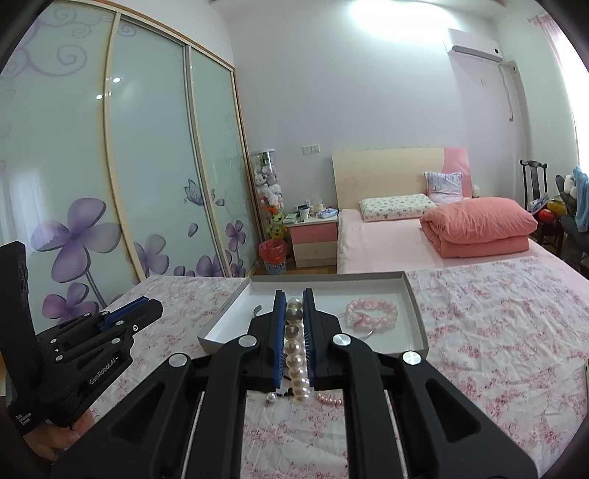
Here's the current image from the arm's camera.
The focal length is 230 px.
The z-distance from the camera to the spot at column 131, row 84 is 80.9 centimeters.
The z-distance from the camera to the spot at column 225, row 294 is 49.1 centimeters.
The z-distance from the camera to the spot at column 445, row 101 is 166.2 centimeters.
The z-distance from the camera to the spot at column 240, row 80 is 202.5 centimeters.
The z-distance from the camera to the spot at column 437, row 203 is 168.3 centimeters.
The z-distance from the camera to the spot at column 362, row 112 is 192.7 centimeters.
